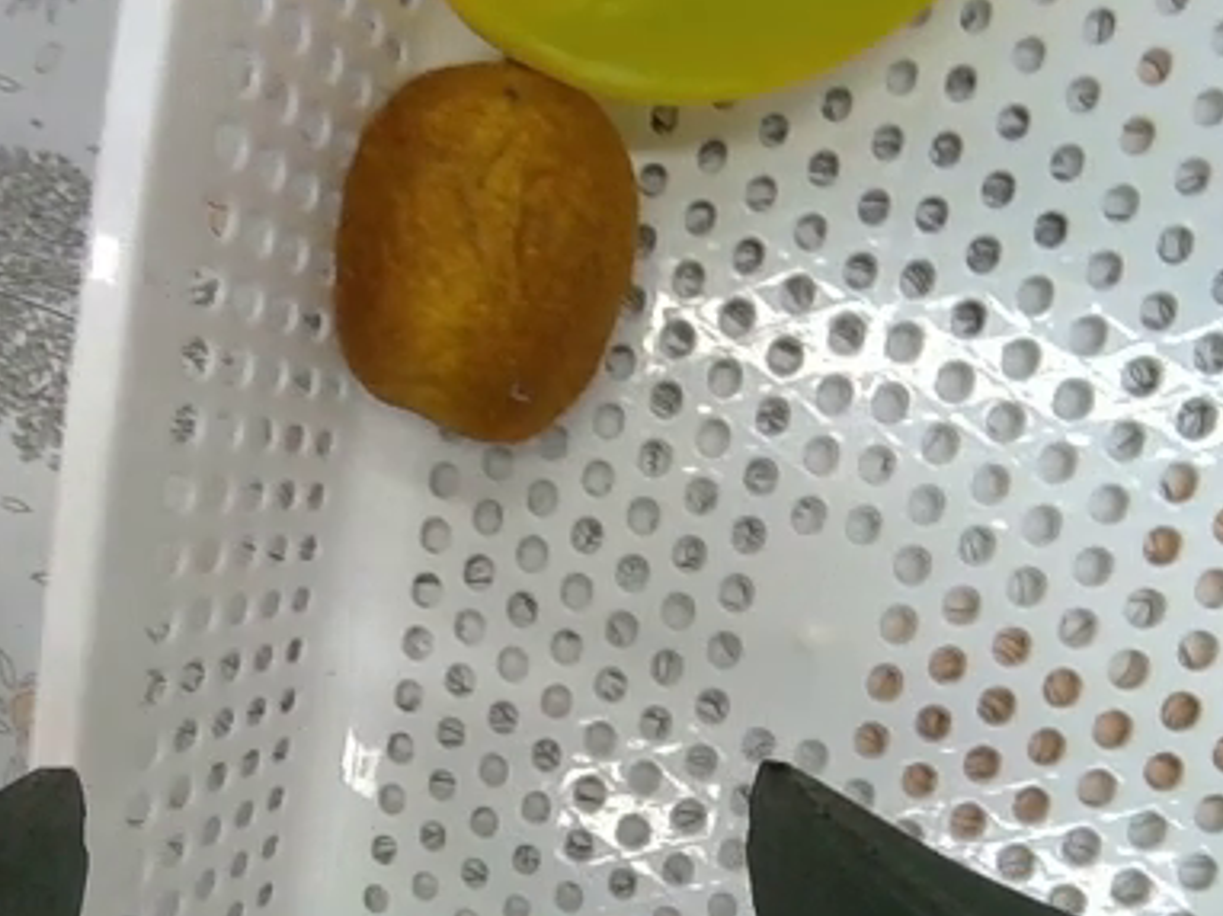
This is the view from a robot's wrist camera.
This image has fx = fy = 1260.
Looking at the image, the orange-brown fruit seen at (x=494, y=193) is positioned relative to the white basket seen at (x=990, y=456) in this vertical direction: up.
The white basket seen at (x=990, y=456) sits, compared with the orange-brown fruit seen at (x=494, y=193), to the right in the photo.
